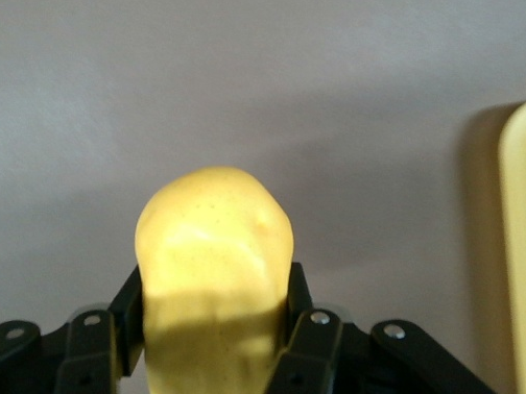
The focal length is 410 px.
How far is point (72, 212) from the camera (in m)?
0.285
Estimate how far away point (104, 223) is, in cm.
28.7
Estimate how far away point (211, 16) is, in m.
0.281
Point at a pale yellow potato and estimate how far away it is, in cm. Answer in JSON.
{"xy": [214, 245], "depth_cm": 12.2}
